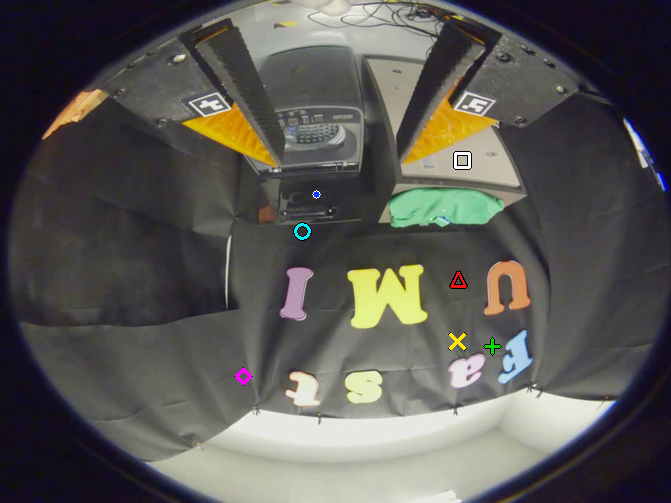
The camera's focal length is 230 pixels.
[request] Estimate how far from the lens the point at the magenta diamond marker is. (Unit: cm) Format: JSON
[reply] {"value_cm": 94.5}
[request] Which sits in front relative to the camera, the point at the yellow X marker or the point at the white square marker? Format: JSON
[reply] {"value": "point at the white square marker"}
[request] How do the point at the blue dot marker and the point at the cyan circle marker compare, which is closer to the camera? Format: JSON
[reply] {"value": "point at the blue dot marker"}
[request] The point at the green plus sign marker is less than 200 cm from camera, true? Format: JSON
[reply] {"value": true}
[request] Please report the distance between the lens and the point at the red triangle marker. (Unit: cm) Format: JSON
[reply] {"value_cm": 96.4}
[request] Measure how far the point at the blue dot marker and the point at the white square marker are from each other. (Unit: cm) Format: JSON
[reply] {"value_cm": 48.6}
